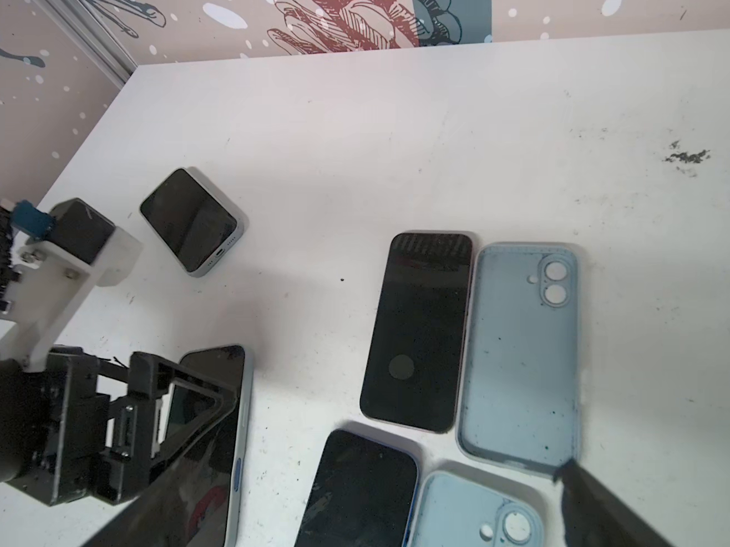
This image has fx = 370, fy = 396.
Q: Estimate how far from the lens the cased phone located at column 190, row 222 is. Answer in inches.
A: 16.7 in.
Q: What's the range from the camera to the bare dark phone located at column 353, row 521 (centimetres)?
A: 24.7 cm.
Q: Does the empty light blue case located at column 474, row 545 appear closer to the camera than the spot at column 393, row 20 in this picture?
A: Yep.
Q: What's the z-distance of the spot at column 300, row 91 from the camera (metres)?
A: 0.481 m.
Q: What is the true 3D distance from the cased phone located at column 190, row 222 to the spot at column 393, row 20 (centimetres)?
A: 32.5 cm.
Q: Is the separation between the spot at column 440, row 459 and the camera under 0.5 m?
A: Yep.
